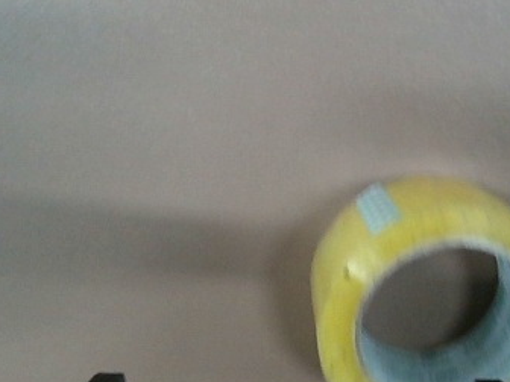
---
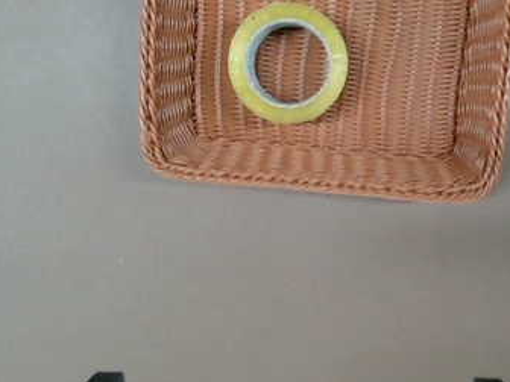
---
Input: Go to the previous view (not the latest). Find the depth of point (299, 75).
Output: 25.6 centimetres
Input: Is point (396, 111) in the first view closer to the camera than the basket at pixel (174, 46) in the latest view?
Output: yes
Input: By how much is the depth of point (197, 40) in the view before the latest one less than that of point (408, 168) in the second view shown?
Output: 33.4 centimetres
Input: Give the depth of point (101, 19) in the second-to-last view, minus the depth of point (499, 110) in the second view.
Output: -27.3 centimetres
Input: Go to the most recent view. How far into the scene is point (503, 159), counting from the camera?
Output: 59.1 centimetres
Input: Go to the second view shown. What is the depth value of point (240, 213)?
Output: 64.3 centimetres
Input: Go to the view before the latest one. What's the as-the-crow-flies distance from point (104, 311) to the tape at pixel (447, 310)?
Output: 16.3 centimetres
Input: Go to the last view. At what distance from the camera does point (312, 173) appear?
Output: 58.5 centimetres
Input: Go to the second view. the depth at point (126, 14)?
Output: 62.7 centimetres
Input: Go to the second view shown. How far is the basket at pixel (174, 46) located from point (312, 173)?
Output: 18.5 centimetres
